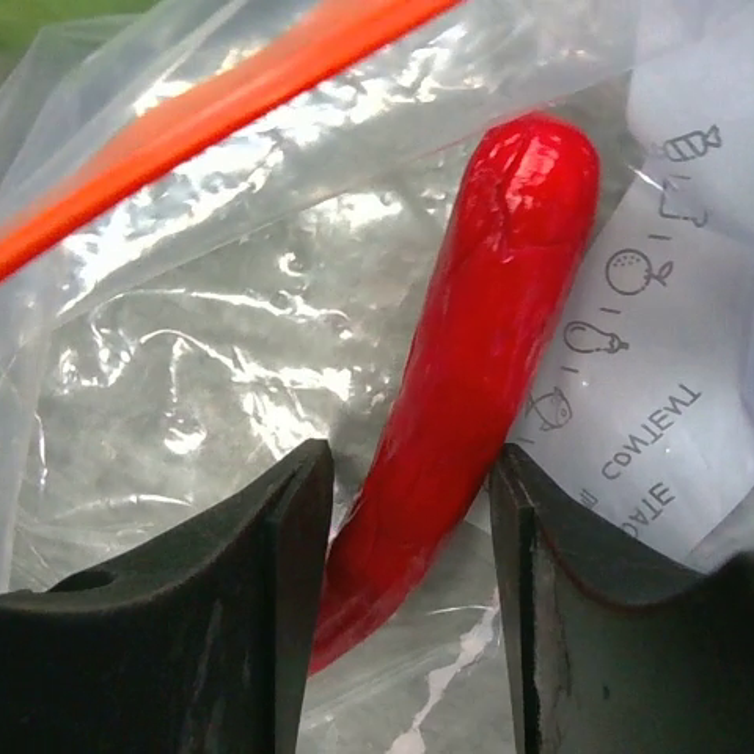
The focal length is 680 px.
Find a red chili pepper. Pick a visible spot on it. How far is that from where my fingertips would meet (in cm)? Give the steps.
Where the fingertips would meet: pixel (410, 459), depth ≈ 14.9 cm
Red chili pepper: pixel (483, 314), depth ≈ 12.2 cm
Ahead = object depth − fingertip depth = 12.2 − 14.9 = -2.7 cm
Right of the fingertips ≈ 1.4 cm
Down from the fingertips ≈ -2.9 cm
Total distance = √(ahead² + right² + down²) = √((-2.7)² + 1.4² + (-2.9)²) = 4.2 cm
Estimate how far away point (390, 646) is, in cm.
16.3
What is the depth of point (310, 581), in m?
0.123
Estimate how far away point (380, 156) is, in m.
0.144
